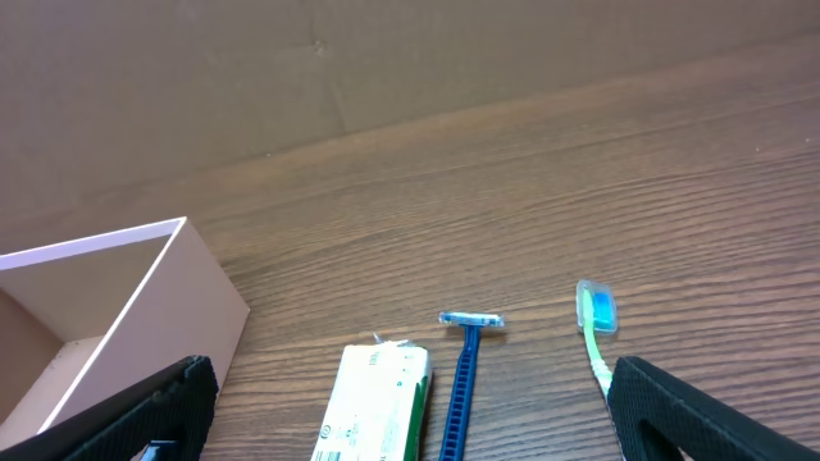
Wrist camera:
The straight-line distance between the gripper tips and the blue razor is 0.197 meters.
